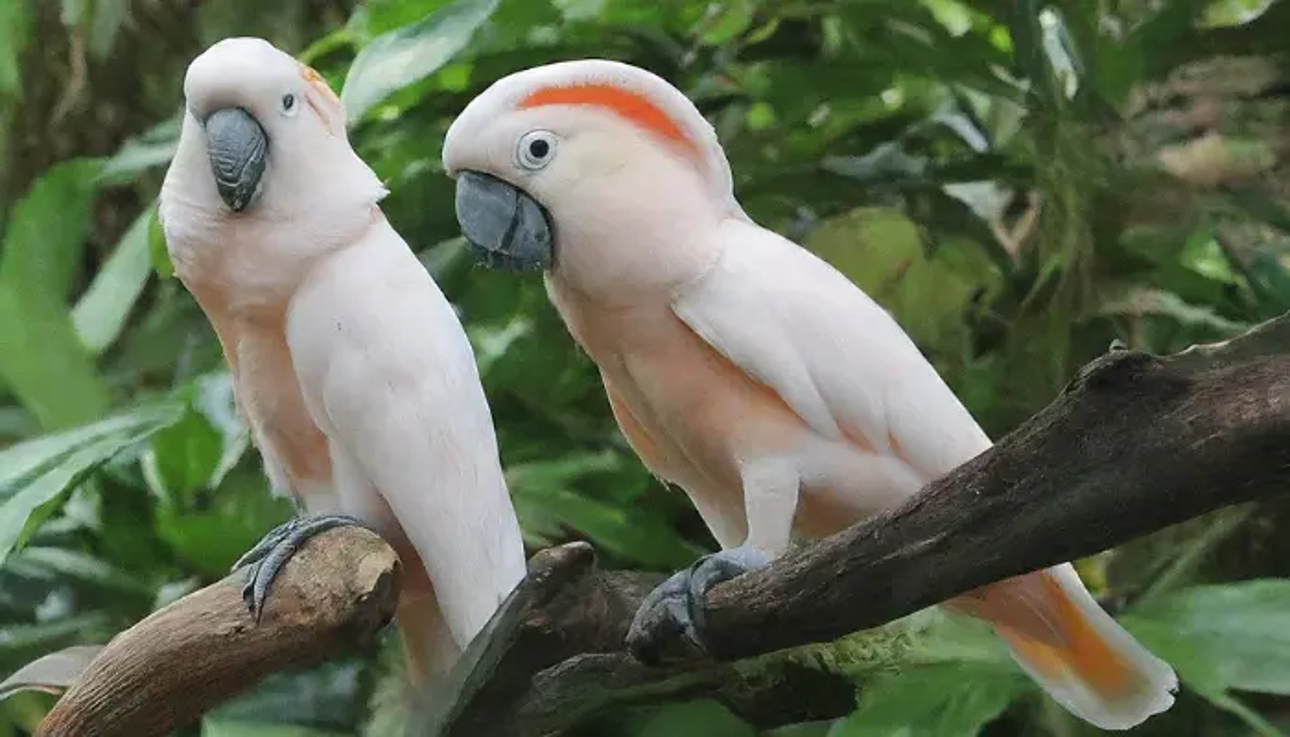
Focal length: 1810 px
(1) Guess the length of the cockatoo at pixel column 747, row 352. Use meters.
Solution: 0.450 m end to end.
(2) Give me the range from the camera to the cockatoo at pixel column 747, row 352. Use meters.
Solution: The depth is 0.887 m.
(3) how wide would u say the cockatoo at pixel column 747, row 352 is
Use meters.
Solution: 0.132 m or so.
